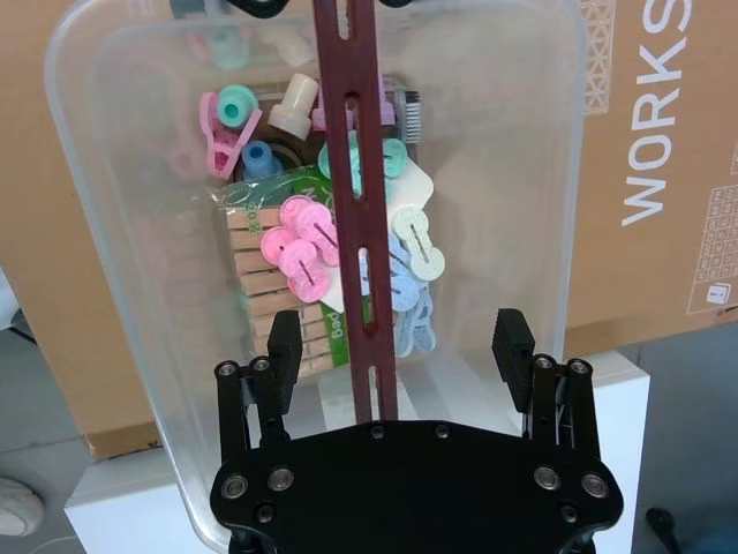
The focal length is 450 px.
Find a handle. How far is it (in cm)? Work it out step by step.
Position in the image: (362, 230)
Opposite edges: (335, 212), (386, 208)
Size in the image = √((386 − 335)² + (212 − 208)²) = 51 px
Actual size ≈ 1.7 cm
Distance = focal length × actual size / size in the image = 450 × 1.7 / 51 = 15.0 cm
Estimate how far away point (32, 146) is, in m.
0.284
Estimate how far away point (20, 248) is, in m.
0.305
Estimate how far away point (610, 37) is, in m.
0.320
